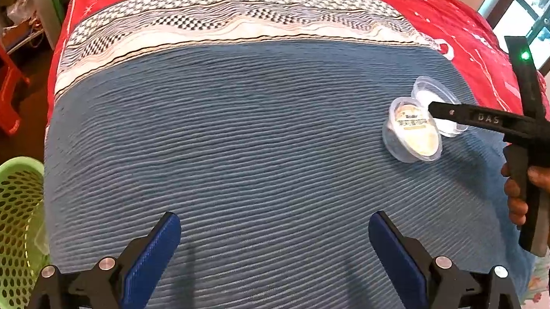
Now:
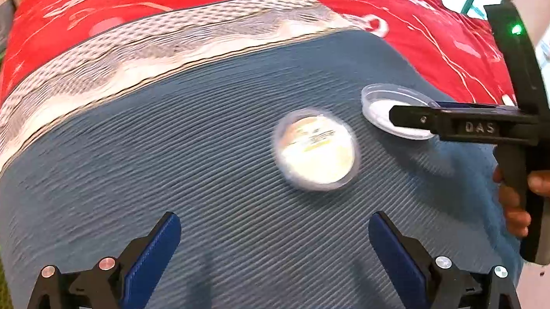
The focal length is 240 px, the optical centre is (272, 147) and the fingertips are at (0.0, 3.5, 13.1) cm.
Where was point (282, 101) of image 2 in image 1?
[382, 88]
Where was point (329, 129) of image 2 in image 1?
[424, 118]
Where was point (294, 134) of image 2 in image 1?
[400, 114]
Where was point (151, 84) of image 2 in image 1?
[269, 42]
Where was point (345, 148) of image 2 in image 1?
[433, 135]
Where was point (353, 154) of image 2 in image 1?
[437, 141]
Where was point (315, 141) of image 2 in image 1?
[414, 124]
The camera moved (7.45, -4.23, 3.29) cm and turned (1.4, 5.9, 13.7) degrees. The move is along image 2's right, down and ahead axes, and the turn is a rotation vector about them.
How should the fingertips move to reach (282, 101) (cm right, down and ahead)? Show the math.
In image 1: (382, 88)
Lens distortion: too large to triangulate
Estimated depth ≈ 24.0 cm
Right of the camera = (x - centre x) · depth / focal length = (282 - 272) · 24.0 / 240 = 1.0 cm
Down from the camera = (y - centre y) · depth / focal length = (101 - 147) · 24.0 / 240 = -4.6 cm
From the fingertips = (right, down, depth) - fingertips = (1.0, -4.6, 24.0) - (0.0, 3.5, 13.1) = (1.0, -8.1, 10.9) cm
If I closed now, would that point be between the fingertips? no
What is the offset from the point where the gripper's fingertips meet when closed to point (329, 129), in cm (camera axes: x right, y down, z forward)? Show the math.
In image 1: (424, 118)
Lens distortion: too large to triangulate
Estimated depth ≈ 18.4 cm
Right of the camera = (x - centre x) · depth / focal length = (329 - 272) · 18.4 / 240 = 4.4 cm
Down from the camera = (y - centre y) · depth / focal length = (129 - 147) · 18.4 / 240 = -1.4 cm
From the fingertips = (right, down, depth) - fingertips = (4.4, -1.4, 18.4) - (0.0, 3.5, 13.1) = (4.4, -4.9, 5.3) cm
If I closed now, would that point be between the fingertips? no
